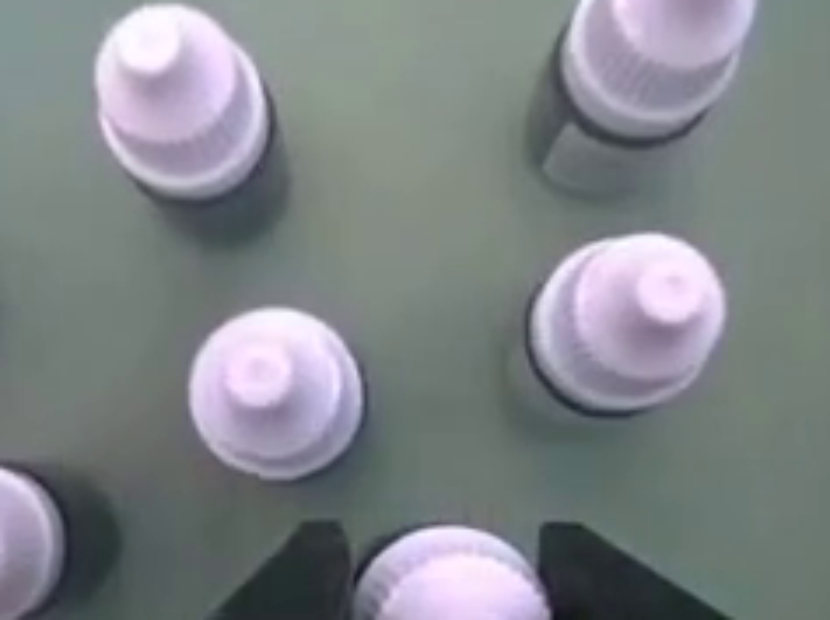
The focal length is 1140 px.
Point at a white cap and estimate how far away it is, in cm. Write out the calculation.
Location: (271, 366)
Opposite edges: (276, 310), (276, 478)
Apparent span = 478 - 310 = 168 px
Actual span: about 1.7 cm
Distance = focal length * actual span / apparent span = 1140 * 1.7 / 168 = 11.5 cm
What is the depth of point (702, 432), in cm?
14.2
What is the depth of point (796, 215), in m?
0.14
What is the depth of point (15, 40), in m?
0.15
